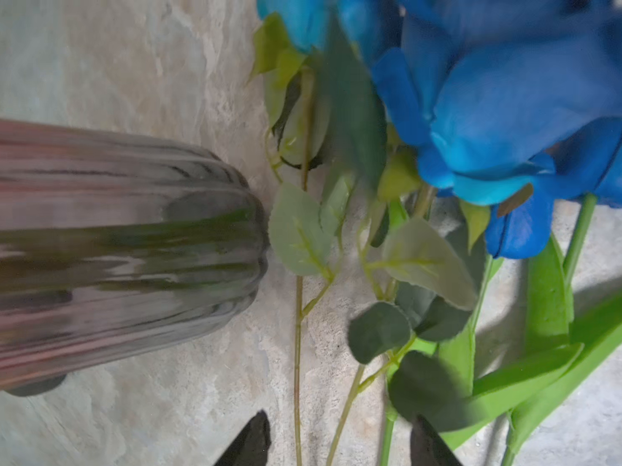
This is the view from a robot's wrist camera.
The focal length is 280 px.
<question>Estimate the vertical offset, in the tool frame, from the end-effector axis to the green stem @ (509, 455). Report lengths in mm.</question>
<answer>65 millimetres down</answer>
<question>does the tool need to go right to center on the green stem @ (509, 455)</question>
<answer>yes</answer>
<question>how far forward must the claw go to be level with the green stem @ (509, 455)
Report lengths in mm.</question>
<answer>approximately 27 millimetres</answer>
